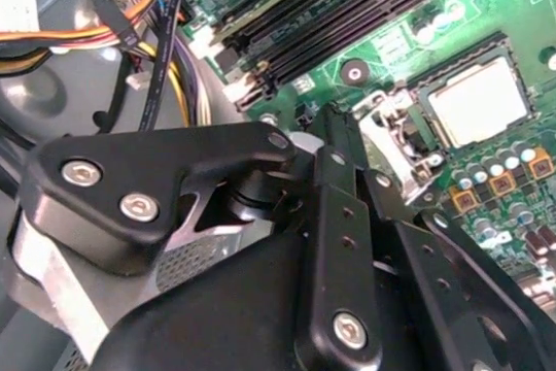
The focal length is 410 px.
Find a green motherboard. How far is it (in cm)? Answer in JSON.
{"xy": [550, 27], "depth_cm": 16.1}
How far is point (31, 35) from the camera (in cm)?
12.1
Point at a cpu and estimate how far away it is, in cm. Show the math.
Position in the image: (478, 105)
Opposite edges: (441, 124), (516, 83)
Size in the image = √((516 - 441)² + (124 - 83)²) = 85 px
Real size ≈ 3.4 cm
Distance from the camera = focal length × real size / size in the image = 410 × 3.4 / 85 = 16.4 cm
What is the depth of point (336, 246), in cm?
8.1
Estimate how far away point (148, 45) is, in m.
0.158
